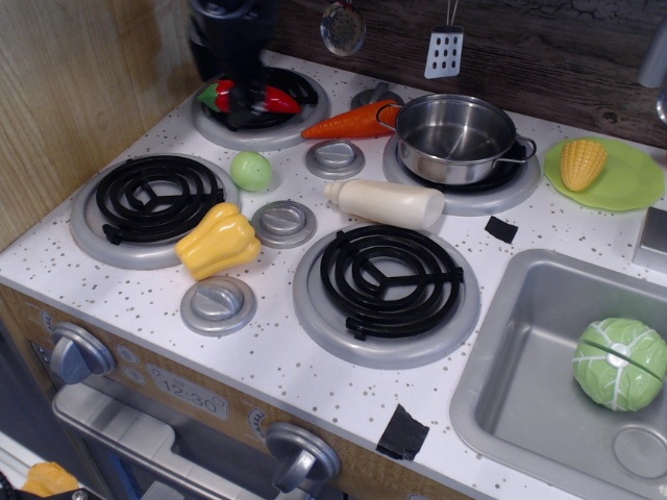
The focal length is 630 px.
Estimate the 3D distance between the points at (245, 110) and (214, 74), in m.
0.072
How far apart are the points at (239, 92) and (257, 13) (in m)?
0.061
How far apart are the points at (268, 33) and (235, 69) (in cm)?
3.7
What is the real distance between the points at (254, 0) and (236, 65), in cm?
5.7
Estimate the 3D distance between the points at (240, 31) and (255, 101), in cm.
5.1
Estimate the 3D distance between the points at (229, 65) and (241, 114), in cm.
4.0
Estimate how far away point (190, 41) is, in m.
0.505
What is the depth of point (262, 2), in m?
0.442
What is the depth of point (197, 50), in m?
0.504
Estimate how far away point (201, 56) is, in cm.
51.4
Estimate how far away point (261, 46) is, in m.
0.480
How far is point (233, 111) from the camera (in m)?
0.497
